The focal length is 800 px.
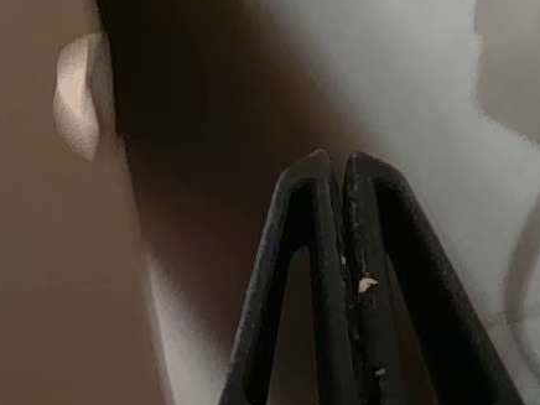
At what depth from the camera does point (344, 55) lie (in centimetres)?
21.4

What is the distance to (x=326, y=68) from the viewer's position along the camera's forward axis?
8.81 inches

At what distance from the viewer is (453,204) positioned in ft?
0.697

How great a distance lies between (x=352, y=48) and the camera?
8.28 inches
